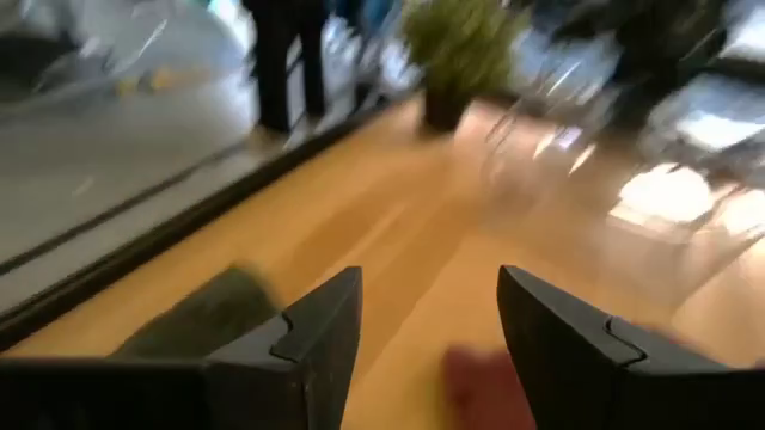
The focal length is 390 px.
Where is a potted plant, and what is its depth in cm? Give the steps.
Location: (458, 30)
Opposite edges: (417, 65), (509, 65)
Apparent size = 509 − 417 = 92 px
Actual size ≈ 12.2 cm
Depth = focal length × actual size / apparent size = 390 × 12.2 / 92 = 51.7 cm
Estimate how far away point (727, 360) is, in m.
0.35
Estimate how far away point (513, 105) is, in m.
0.72
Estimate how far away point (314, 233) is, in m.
0.43
